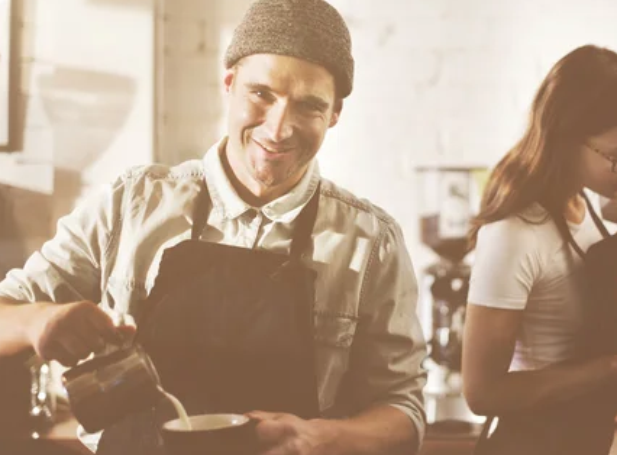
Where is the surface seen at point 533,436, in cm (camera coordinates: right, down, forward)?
(38, 36, 154)

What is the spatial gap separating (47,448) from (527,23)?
1598mm

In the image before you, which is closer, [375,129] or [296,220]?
[296,220]

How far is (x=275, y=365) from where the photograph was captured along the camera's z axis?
1.45m

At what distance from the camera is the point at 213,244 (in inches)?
58.0

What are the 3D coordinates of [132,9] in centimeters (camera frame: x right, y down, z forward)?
(-45, -56, 232)

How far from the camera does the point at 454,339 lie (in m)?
2.26

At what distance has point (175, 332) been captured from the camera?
4.77 ft

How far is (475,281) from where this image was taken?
4.98ft

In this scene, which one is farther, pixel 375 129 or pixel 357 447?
pixel 375 129

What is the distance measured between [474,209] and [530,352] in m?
0.85

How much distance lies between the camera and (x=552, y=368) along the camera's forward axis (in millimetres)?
1516

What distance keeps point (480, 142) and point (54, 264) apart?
1334 mm

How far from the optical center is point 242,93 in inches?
56.9

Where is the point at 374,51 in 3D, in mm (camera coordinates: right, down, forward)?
(180, -482, 2458)

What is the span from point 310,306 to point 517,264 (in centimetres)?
35

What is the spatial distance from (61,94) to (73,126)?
9 centimetres

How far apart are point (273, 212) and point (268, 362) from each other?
255 millimetres

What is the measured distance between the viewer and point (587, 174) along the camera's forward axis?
1.56 m

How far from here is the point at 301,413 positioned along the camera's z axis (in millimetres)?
1442

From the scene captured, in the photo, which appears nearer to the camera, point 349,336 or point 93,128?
point 349,336
